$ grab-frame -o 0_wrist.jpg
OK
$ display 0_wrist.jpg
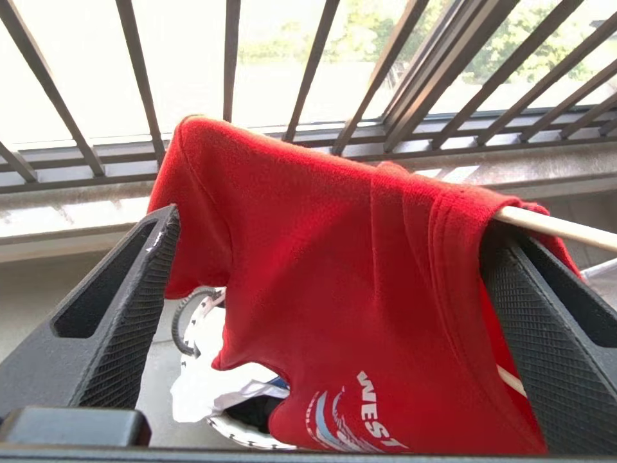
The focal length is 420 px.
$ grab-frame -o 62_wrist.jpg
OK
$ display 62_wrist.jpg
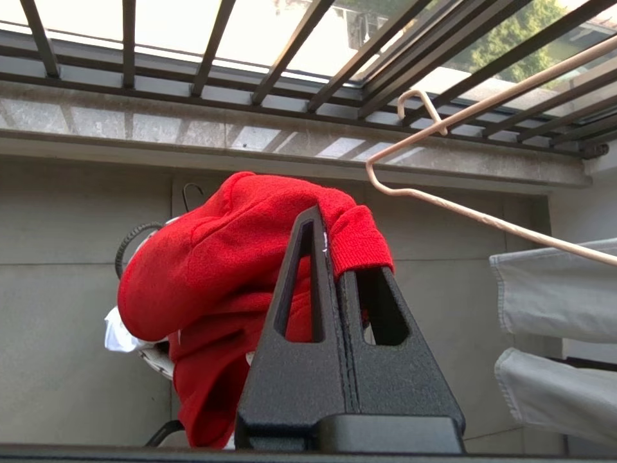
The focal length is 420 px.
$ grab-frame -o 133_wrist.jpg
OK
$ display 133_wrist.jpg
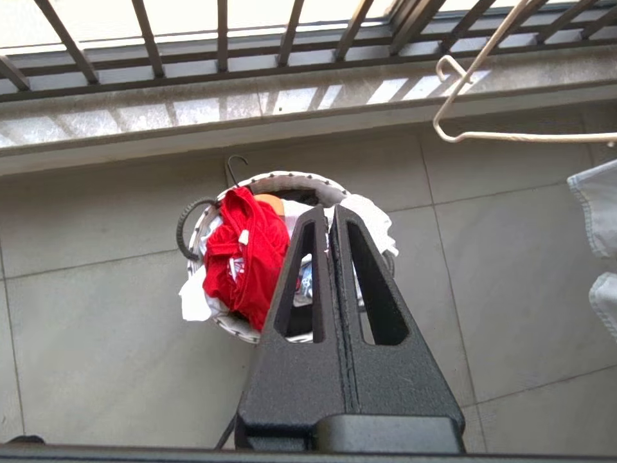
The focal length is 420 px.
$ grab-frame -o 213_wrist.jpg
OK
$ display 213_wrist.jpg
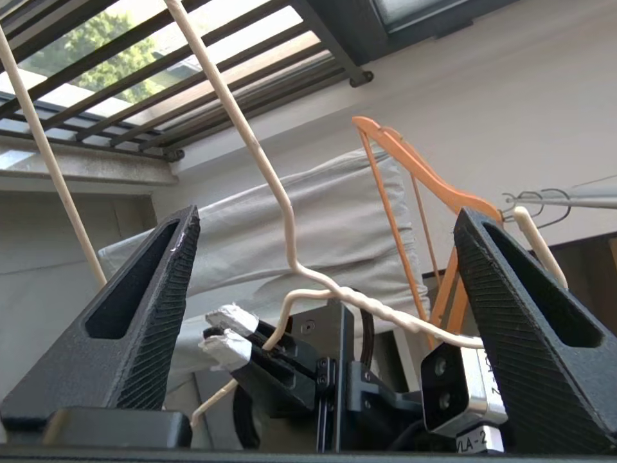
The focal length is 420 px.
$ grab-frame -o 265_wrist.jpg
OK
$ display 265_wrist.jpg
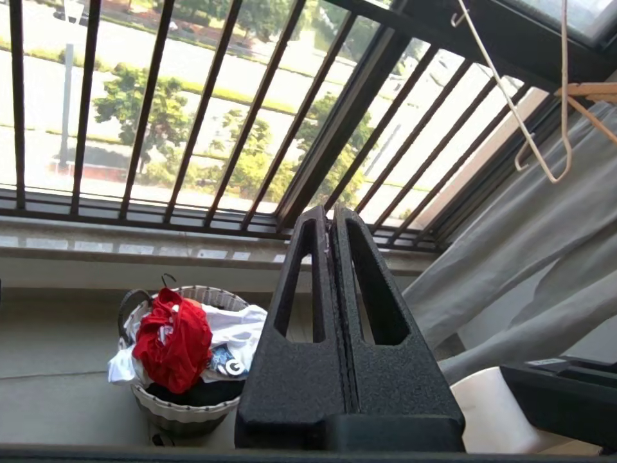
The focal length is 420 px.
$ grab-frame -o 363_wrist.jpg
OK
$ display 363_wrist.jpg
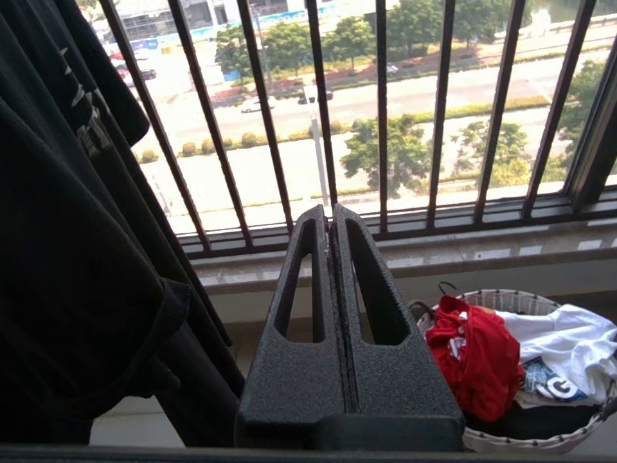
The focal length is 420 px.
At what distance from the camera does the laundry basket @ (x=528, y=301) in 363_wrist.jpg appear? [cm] 100.0 centimetres
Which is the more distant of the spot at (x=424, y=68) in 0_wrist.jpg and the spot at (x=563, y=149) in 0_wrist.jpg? the spot at (x=563, y=149) in 0_wrist.jpg
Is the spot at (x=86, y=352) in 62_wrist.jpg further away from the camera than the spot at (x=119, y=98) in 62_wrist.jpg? yes
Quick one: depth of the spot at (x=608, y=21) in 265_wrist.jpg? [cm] 126.0 centimetres
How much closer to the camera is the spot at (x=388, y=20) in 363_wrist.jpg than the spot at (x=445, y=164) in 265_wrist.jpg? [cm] 71.3 centimetres
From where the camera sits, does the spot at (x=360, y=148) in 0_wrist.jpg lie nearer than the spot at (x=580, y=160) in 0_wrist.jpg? yes
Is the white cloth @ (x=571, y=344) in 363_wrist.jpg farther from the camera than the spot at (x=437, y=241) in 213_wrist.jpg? no
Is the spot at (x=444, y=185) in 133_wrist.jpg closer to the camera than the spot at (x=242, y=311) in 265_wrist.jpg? no
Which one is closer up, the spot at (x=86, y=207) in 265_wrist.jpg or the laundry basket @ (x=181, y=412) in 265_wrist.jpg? the laundry basket @ (x=181, y=412) in 265_wrist.jpg
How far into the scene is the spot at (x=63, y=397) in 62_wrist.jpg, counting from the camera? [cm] 99.0 centimetres
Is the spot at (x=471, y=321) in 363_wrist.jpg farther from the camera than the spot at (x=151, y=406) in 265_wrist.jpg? no
